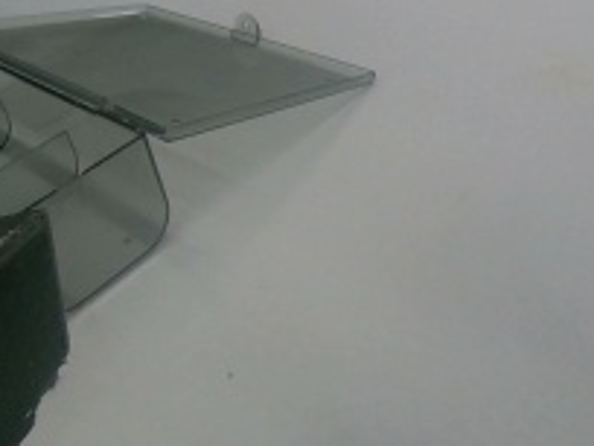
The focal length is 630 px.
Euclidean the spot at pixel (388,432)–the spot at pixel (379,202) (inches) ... 3.7
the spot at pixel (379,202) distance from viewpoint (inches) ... 9.4
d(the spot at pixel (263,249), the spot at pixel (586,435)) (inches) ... 4.7
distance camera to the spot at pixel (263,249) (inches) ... 9.0
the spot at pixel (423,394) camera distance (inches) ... 6.9
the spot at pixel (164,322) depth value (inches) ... 8.2
